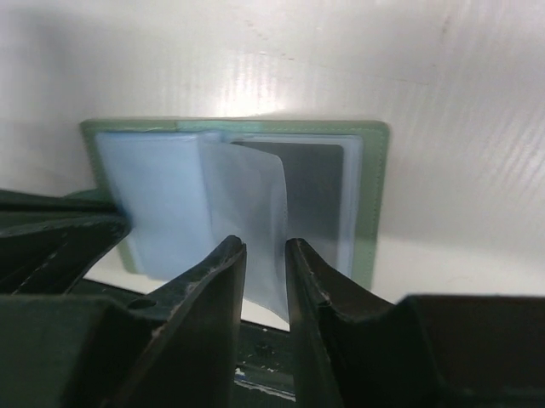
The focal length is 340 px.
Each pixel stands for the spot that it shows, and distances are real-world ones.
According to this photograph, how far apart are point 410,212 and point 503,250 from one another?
5.2 cm

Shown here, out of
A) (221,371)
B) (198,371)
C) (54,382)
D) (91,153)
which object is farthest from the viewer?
(91,153)

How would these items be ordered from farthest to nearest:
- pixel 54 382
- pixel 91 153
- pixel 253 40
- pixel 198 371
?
pixel 91 153, pixel 253 40, pixel 198 371, pixel 54 382

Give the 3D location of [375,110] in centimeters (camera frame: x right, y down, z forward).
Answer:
(4.7, -4.1, 14.8)

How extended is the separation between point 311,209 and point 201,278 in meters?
0.09

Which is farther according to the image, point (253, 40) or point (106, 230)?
point (106, 230)

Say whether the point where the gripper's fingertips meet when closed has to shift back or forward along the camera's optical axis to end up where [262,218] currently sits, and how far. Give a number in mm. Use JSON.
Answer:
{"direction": "forward", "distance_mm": 24}

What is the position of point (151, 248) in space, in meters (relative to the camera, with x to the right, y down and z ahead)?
(-0.074, 0.029, 0.207)

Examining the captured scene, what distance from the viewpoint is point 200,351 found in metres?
0.06

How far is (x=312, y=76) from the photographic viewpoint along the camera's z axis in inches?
5.75

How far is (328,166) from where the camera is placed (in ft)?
0.53

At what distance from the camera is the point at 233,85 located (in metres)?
0.15

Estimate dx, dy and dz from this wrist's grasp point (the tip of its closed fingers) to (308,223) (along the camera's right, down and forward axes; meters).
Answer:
(0.023, -0.007, 0.029)

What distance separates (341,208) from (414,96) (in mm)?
62

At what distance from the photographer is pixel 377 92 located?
0.14 metres

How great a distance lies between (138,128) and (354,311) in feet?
0.49

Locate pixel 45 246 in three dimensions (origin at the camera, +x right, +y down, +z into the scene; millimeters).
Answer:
(-102, 20, 150)

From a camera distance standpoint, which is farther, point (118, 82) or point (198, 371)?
point (118, 82)

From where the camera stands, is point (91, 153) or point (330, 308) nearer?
point (330, 308)

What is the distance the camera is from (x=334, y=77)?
145mm

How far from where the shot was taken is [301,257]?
0.11m

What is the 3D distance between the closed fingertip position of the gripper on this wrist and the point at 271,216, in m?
0.03

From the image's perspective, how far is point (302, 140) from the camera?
15.7cm

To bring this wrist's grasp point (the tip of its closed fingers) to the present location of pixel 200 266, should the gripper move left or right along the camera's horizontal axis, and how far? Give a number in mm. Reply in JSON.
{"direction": "left", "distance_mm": 19}

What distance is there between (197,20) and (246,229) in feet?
0.33

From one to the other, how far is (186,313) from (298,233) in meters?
0.12

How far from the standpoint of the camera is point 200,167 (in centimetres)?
17.2
